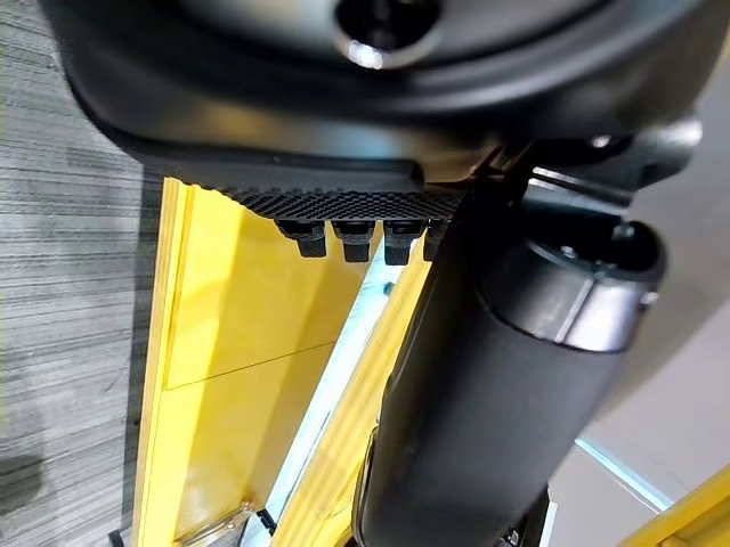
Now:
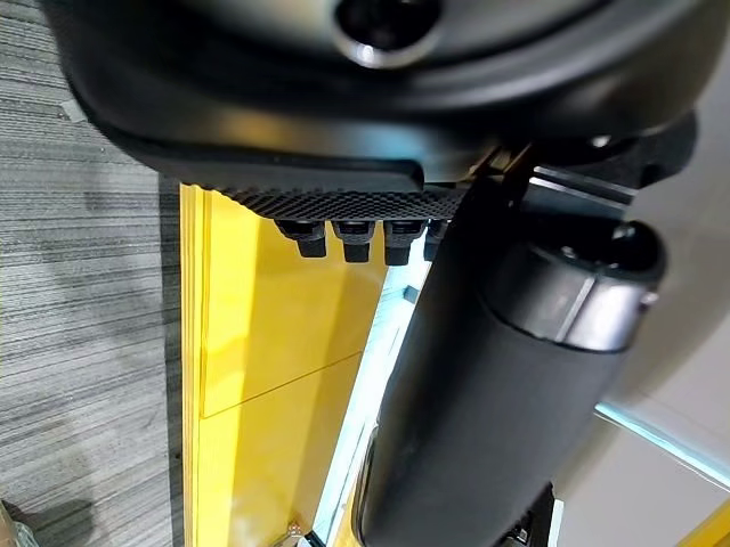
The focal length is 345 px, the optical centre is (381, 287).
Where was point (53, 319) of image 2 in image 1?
[19, 272]
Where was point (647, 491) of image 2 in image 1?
[585, 504]
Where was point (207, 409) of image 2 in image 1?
[170, 381]
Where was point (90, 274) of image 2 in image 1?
[63, 230]
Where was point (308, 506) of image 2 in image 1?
[263, 485]
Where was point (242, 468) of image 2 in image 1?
[200, 442]
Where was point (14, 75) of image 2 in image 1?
[6, 19]
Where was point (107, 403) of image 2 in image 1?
[69, 363]
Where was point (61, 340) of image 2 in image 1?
[26, 293]
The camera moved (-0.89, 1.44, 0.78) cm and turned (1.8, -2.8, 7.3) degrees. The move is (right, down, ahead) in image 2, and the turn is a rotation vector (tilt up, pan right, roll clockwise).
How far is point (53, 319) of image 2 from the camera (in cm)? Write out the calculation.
Match in image 1: (19, 272)
Lens distortion: small
Corrected for the turn = (19, 272) rotated by (-1.8, 2.8, -7.3) degrees = (54, 326)
Parallax in y = 326 − 319 = 7 px, too small to triangulate
Estimated depth ≈ 61.3 cm
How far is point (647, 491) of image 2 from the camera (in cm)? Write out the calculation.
Match in image 1: (585, 504)
Lens distortion: small
Corrected for the turn = (585, 504) rotated by (-1.8, 2.8, -7.3) degrees = (641, 496)
Parallax in x = 641 − 647 = -6 px, too small to triangulate
Estimated depth ≈ 78.6 cm
